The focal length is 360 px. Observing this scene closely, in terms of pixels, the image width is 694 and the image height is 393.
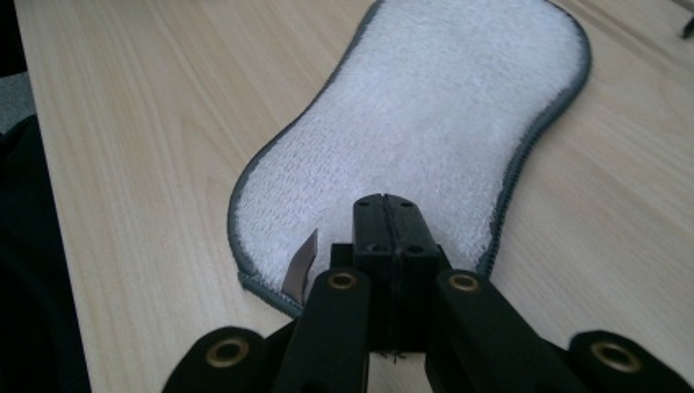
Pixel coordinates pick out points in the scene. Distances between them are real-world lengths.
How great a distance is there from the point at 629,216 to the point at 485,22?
0.108 meters

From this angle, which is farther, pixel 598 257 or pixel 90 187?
pixel 90 187

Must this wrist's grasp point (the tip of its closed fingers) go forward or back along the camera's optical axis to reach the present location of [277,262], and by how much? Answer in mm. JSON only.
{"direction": "forward", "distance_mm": 20}

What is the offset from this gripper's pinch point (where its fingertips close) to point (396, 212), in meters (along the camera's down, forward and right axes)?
(-0.002, -0.019, 0.004)

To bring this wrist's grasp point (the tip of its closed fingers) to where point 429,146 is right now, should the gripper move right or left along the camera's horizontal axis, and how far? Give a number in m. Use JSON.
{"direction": "right", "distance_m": 0.025}

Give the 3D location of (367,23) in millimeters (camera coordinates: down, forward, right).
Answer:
(-89, 182, 11)

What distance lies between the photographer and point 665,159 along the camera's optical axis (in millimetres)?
129

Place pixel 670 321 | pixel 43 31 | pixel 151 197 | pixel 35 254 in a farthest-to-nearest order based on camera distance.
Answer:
pixel 43 31, pixel 35 254, pixel 151 197, pixel 670 321

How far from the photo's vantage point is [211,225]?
0.480ft

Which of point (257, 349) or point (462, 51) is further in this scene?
point (462, 51)

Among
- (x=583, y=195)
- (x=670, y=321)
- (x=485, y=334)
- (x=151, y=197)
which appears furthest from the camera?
(x=151, y=197)

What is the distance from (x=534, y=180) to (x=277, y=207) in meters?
0.099

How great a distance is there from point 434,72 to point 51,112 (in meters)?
0.204

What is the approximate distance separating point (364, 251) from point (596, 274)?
9.0 centimetres

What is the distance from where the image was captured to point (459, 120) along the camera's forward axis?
150 mm

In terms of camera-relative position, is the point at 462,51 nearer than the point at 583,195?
No

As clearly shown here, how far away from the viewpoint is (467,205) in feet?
0.435

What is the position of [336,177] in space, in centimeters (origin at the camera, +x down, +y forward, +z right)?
(-0.8, 14.5, -0.4)

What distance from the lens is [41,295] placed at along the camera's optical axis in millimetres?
197

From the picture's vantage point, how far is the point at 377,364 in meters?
0.107

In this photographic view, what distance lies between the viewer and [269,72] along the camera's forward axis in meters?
0.179

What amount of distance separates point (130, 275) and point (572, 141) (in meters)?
0.183

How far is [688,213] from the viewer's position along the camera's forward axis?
0.120 m

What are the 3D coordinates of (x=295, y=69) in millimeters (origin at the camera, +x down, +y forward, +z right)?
(-63, 177, -25)

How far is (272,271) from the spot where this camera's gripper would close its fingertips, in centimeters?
4.6

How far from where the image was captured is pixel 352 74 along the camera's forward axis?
0.168 m

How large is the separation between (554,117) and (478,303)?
11.3cm
